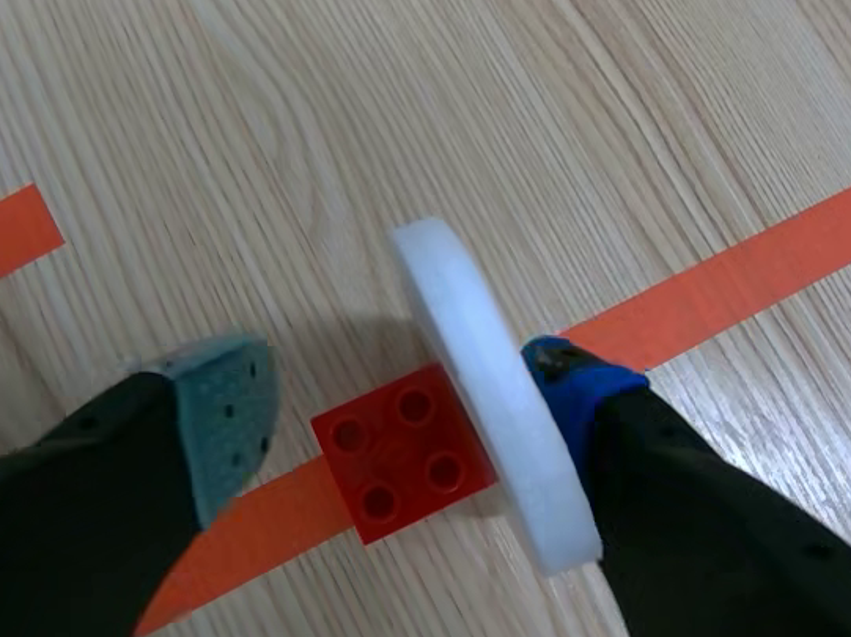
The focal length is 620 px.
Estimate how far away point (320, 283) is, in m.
0.170
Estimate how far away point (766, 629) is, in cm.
6.8
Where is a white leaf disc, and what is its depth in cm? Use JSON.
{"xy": [483, 378], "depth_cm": 8.4}
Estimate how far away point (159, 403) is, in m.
0.108
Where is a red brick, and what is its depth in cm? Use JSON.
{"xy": [397, 463], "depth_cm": 14.3}
